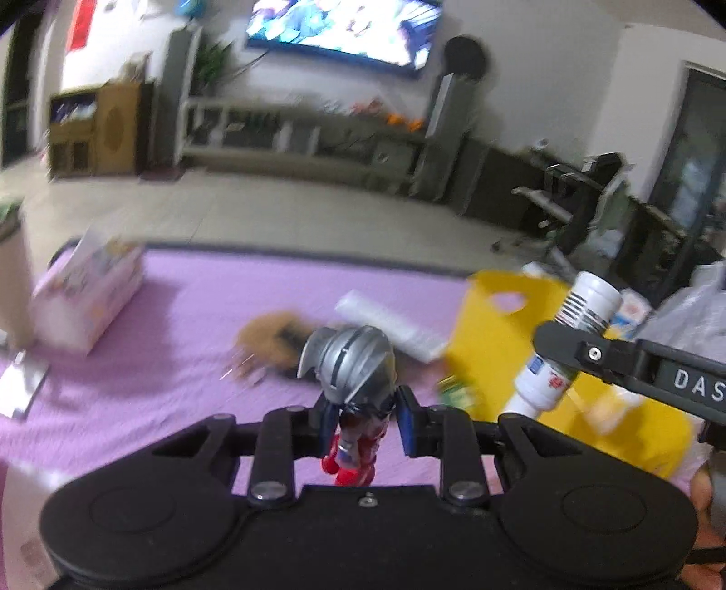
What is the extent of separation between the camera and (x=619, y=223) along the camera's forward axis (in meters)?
1.642

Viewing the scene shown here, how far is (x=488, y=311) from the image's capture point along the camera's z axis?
0.335m

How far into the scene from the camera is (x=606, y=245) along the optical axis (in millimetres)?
2378

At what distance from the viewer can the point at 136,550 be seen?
1.36 inches

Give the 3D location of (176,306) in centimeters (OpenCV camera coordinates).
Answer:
(-23.6, -0.7, 36.6)

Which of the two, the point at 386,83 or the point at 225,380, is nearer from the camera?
the point at 225,380

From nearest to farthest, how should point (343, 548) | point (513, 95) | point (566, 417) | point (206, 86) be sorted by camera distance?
point (343, 548)
point (566, 417)
point (206, 86)
point (513, 95)

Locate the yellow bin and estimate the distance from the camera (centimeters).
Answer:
[490, 336], 33.4 centimeters

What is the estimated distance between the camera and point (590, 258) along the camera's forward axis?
7.754 ft

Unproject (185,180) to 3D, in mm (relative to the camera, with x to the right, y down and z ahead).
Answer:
(-1154, -823, 1771)

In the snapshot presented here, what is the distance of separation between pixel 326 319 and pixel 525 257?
203.5 cm

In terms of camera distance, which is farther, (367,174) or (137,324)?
(367,174)

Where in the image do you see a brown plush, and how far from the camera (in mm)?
(268,331), 330 mm

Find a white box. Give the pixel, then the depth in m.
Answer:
(390, 322), 0.352 m

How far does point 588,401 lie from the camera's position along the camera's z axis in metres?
0.393

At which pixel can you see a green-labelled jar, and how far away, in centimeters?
(458, 390), 33.2 centimeters

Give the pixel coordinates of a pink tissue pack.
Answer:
[86, 300]

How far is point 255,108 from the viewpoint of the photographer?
181.1 cm

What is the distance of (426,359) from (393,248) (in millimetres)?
1348

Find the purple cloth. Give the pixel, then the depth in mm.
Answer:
(182, 318), 352 mm

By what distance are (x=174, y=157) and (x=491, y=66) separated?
2416 mm

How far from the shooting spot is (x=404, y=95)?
2053 millimetres

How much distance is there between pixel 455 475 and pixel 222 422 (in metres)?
0.065
